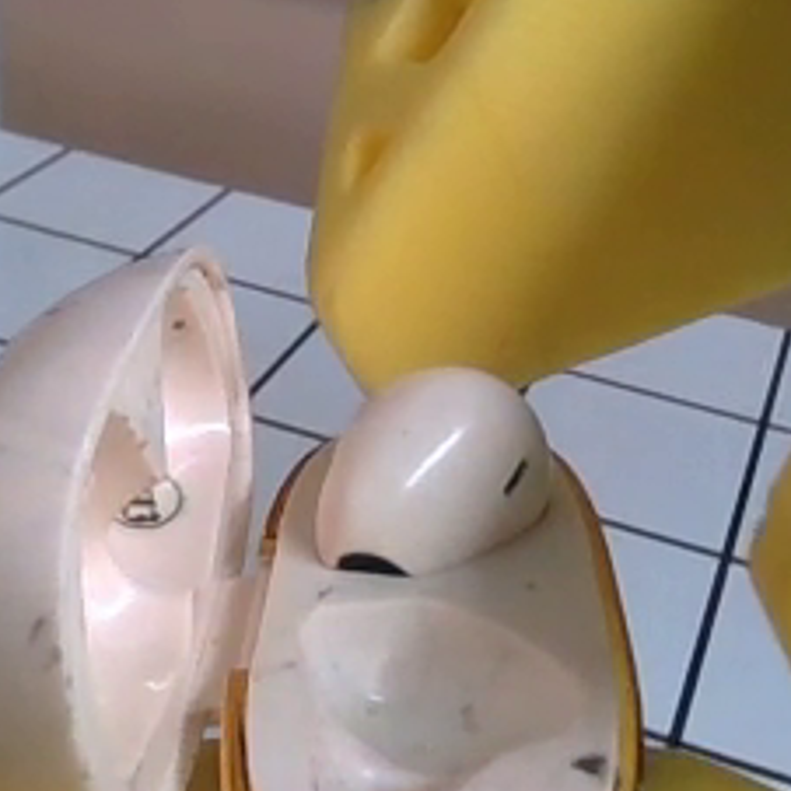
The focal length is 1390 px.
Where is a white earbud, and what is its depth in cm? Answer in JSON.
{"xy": [439, 477], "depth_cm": 8.8}
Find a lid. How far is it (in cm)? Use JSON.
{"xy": [64, 561], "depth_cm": 6.2}
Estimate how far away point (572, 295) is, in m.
0.113
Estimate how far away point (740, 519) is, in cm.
52.6
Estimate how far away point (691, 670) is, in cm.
45.2
